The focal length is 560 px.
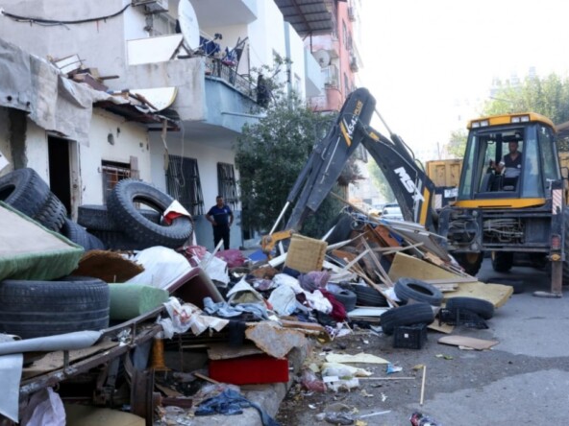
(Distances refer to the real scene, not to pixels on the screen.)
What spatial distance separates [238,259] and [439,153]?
48839 millimetres

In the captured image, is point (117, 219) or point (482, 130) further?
point (482, 130)

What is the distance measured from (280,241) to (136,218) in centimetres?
307

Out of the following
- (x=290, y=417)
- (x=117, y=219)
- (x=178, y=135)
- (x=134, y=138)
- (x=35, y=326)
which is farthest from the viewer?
(x=178, y=135)

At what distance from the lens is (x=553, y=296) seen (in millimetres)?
8993

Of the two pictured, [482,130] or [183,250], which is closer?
[183,250]

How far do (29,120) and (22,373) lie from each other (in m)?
6.61

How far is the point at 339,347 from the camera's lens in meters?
6.35

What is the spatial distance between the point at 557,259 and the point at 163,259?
646cm

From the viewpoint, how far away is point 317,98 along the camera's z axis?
27.4m

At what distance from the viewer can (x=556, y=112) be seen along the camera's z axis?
27.2m

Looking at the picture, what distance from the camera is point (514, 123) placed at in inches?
376

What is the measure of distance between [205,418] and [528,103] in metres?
29.0

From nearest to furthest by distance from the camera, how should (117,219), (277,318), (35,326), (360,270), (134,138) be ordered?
(35,326), (277,318), (117,219), (360,270), (134,138)

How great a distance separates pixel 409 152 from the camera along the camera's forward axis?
10195 millimetres

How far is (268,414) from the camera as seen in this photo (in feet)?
13.8

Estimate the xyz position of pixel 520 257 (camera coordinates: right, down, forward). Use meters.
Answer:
(5.04, 0.95, 11.83)

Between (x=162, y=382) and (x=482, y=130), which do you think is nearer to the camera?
(x=162, y=382)

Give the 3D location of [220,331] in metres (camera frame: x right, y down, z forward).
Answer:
(-0.53, 0.99, 4.63)

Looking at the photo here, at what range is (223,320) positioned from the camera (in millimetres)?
4471

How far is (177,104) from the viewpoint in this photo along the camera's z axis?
37.8 feet

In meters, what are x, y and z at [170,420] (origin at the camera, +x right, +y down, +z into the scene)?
(-0.78, 1.43, 3.81)

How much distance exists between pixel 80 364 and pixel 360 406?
266cm
